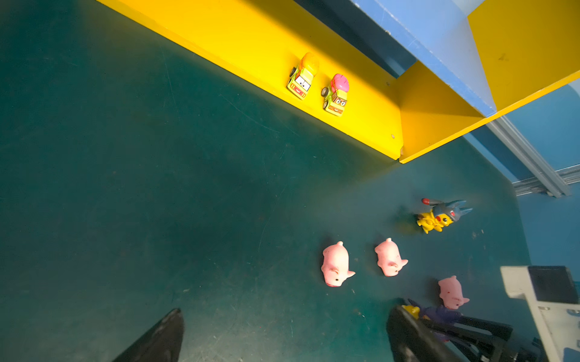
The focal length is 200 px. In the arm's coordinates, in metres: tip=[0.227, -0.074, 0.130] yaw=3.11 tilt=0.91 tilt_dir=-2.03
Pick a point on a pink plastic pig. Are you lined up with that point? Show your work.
Pink plastic pig: pixel (335, 265)
Going straight down, the gripper lands at: (228, 292)
Gap right in the image ≈ 0.115 m
Gap up in the image ≈ 0.023 m
Image right, in the arm's axes = (cos(yaw), sin(yaw)) = (cos(3.11), sin(3.11)) = (-1.000, 0.032)
Image up, in the arm's axes = (-sin(yaw), cos(yaw)) = (-0.032, -1.000)
Move = gap right * image right + gap up * image up = 0.115 * (-1.000, 0.032) + 0.023 * (-0.032, -1.000) = (-0.116, -0.019) m
New position = tip + move = (0.227, -0.074) + (-0.116, -0.019) = (0.111, -0.093) m
Length of the move = sqrt((-0.116)^2 + (-0.019)^2) = 0.118 m
Lined up (within 0.02 m)? 0.118 >= 0.02, so no
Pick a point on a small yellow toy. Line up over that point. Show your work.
Small yellow toy: pixel (303, 74)
Going straight down, the gripper lands at: (228, 292)
Gap right in the image ≈ 0.065 m
Gap up in the image ≈ 0.246 m
Image right, in the arm's axes = (cos(yaw), sin(yaw)) = (cos(3.11), sin(3.11)) = (-1.000, 0.032)
Image up, in the arm's axes = (-sin(yaw), cos(yaw)) = (-0.032, -1.000)
Move = gap right * image right + gap up * image up = 0.065 * (-1.000, 0.032) + 0.246 * (-0.032, -1.000) = (-0.073, -0.244) m
New position = tip + move = (0.227, -0.074) + (-0.073, -0.244) = (0.154, -0.318) m
Length of the move = sqrt((-0.073)^2 + (-0.244)^2) = 0.255 m
Lined up before the move (within 0.02 m)? 0.255 >= 0.02, so no
